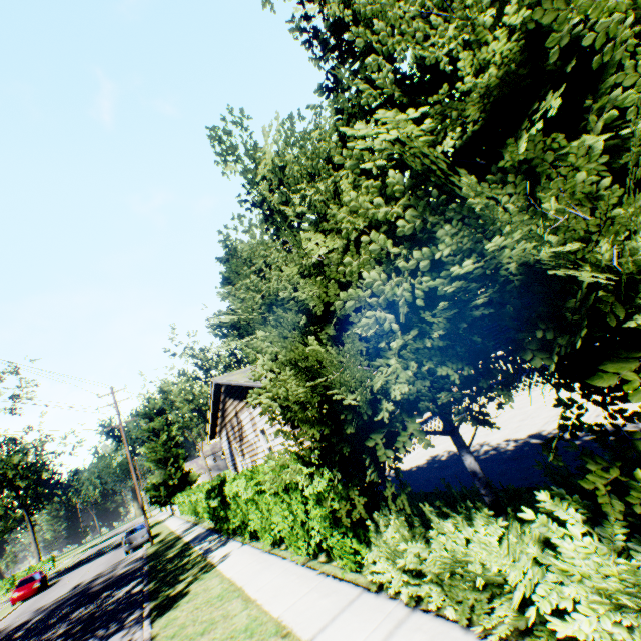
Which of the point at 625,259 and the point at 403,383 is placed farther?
the point at 403,383

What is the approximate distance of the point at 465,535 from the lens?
386 centimetres

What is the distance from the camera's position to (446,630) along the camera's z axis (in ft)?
12.0

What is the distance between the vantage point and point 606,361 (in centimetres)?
192

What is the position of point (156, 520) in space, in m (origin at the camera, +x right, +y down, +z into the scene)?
(-23.58, 28.78, 46.16)

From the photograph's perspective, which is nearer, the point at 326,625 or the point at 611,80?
the point at 611,80

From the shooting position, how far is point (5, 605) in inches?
1148

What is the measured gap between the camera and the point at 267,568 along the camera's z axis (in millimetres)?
8039

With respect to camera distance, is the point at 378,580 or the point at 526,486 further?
the point at 526,486

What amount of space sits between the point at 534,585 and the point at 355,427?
2367 mm

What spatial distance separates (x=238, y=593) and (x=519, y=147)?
9608 millimetres

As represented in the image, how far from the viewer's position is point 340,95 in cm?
357

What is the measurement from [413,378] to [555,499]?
1.61m

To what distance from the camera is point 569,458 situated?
650 cm

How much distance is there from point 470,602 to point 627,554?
1.83m

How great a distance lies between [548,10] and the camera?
4.52ft

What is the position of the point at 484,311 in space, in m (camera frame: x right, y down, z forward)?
(1.65, -0.09, 3.23)

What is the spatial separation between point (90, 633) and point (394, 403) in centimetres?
1339

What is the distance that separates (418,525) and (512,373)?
11.8 feet

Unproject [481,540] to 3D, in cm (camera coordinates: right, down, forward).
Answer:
(187, 255, 372)

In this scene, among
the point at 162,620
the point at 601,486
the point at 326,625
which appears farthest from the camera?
the point at 162,620

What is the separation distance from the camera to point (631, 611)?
242 cm

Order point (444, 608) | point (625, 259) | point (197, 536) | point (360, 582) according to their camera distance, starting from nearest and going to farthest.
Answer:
point (625, 259) < point (444, 608) < point (360, 582) < point (197, 536)
